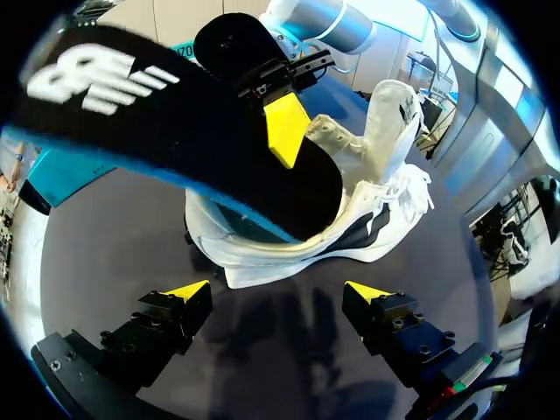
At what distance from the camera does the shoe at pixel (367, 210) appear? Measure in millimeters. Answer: 124 millimeters.
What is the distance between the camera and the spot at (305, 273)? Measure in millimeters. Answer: Depth: 188 millimeters.
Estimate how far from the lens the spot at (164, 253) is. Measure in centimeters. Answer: Roughly 19 centimeters from the viewpoint.
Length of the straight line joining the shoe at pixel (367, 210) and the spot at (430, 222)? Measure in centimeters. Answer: Roughly 21 centimeters.
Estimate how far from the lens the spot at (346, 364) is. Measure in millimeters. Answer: The camera is 136 millimeters from the spot at (346, 364).
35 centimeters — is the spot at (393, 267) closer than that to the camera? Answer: Yes.
